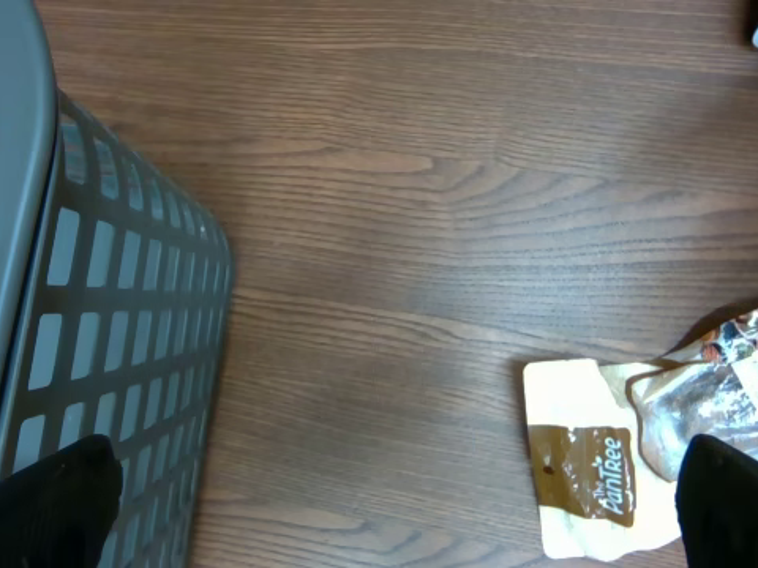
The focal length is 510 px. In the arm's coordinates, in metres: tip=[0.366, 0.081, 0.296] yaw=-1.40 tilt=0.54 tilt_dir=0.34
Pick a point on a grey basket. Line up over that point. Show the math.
Grey basket: at (49, 257)
Where the gripper would land: (408, 359)
Gap right in the image ≈ -0.109 m
Gap up in the image ≈ 0.046 m
Image right, in the arm's axes = (cos(yaw), sin(yaw)) = (cos(-1.40), sin(-1.40)) = (0.170, -0.985)
Image up, in the arm's axes = (-sin(yaw), cos(yaw)) = (0.985, 0.170)
Move = gap right × image right + gap up × image up = -0.109 × (0.170, -0.985) + 0.046 × (0.985, 0.170) = (0.027, 0.115) m
Goal = tip + move = (0.366, 0.081) + (0.027, 0.115) = (0.393, 0.196) m
Length of the move = √(0.027² + 0.115²) = 0.118 m
Lined up to begin with (within 0.02 m)? 0.118 ≥ 0.02, so no
